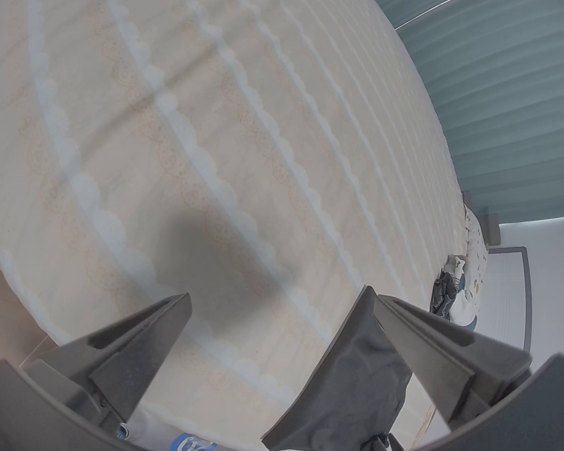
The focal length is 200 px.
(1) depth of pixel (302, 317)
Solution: 184 mm
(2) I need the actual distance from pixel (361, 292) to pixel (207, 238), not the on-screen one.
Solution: 203 mm
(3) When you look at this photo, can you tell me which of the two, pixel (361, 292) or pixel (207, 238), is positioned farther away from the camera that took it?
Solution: Pixel (361, 292)
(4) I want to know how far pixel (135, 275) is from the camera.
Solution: 105 mm
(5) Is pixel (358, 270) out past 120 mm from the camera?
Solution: Yes
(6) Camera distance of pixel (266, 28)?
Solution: 168 mm
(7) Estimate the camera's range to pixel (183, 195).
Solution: 125 mm
